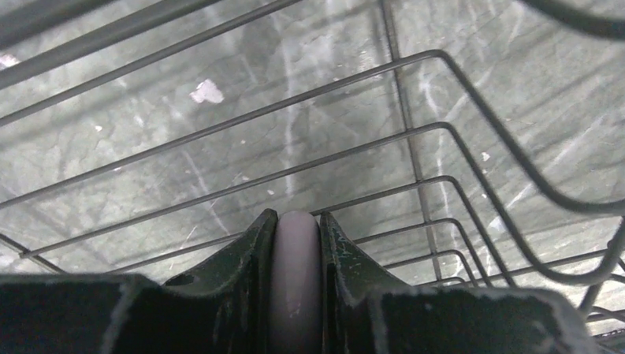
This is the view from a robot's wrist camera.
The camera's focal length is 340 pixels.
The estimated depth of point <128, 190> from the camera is 0.172 meters.
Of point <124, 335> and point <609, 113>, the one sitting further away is point <609, 113>.
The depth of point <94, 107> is 0.139 meters.
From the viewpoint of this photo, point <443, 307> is 0.033 meters away.
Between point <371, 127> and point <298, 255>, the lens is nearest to point <298, 255>.
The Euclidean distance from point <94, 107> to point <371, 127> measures 0.118 meters.
